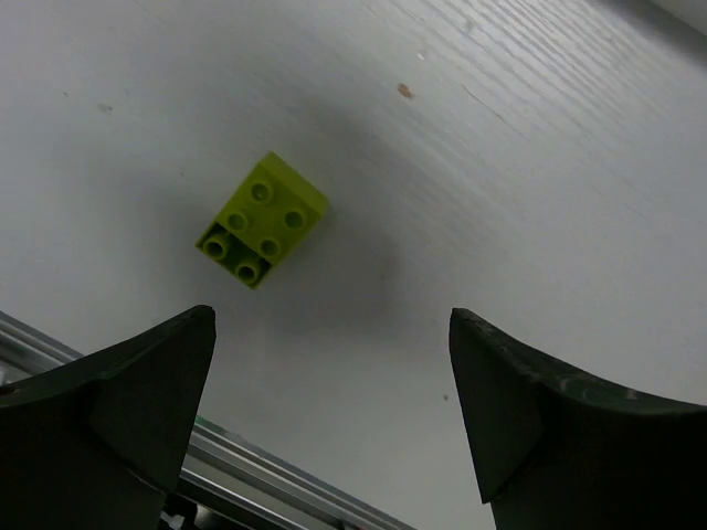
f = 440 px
Query: Quick one: depth of the surface at (488, 293)? Tell me briefly.
Result: 0.198 m or so.
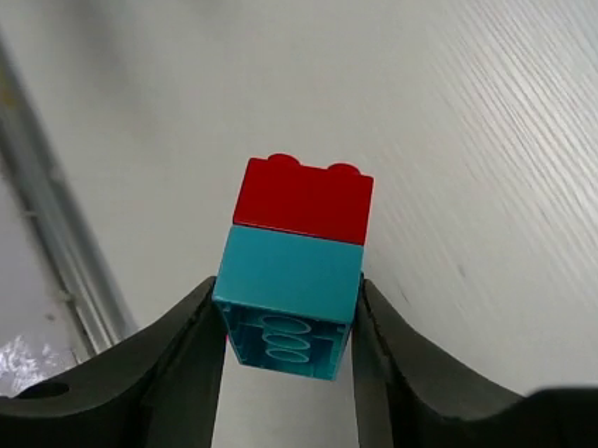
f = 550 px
Query: Quick one: depth of the surface at (120, 72)? Tell me briefly.
Result: 0.365 m or so.
